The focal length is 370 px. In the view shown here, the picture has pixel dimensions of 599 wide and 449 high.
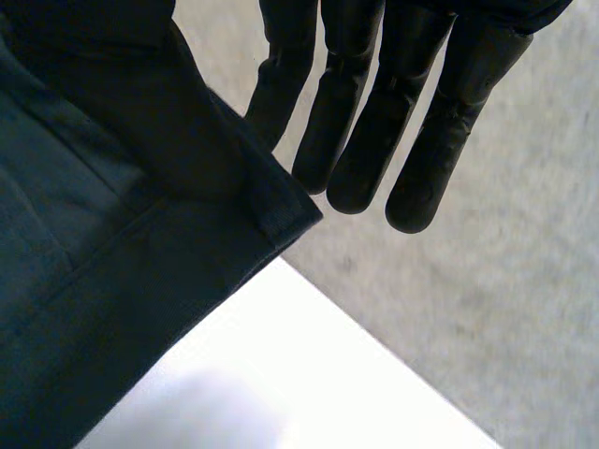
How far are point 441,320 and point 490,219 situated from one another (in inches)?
6.93

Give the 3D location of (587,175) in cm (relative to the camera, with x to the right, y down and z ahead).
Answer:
(39.0, -6.2, 48.9)

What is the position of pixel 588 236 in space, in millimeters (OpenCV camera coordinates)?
(397, 20, 497)

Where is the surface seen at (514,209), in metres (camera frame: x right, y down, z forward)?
(0.314, -0.018, 0.528)

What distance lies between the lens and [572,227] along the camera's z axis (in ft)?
1.649

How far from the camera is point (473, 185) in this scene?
54.6cm

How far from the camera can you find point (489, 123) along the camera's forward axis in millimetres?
529

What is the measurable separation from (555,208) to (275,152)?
442 millimetres

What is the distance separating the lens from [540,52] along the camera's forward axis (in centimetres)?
49.5

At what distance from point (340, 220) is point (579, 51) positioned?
15.75 inches

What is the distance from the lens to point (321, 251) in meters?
0.653

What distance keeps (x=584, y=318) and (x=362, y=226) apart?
33.6cm

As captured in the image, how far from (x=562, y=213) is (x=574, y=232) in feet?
0.096

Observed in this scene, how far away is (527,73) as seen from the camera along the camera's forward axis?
50.4 centimetres

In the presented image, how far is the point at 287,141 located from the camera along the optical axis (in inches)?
25.88

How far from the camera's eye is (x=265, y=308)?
53.8 centimetres

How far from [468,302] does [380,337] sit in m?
0.154

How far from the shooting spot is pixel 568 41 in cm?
48.2
